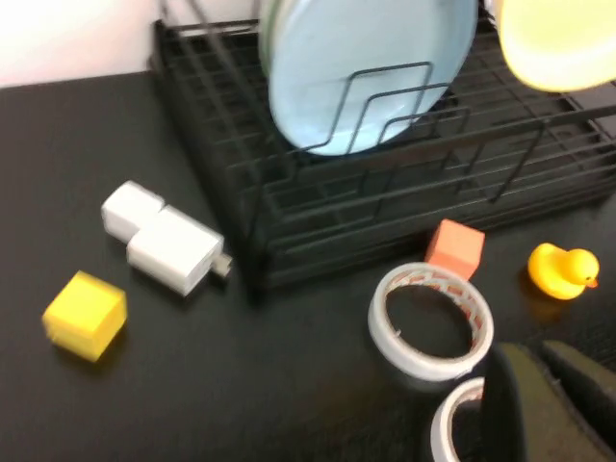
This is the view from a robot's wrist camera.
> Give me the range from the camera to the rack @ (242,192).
Depth: 0.50 m.
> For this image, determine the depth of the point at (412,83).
Its depth is about 0.53 m.
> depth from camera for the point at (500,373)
Depth: 0.10 m.
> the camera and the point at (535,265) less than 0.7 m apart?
Yes.
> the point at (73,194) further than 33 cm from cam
Yes.
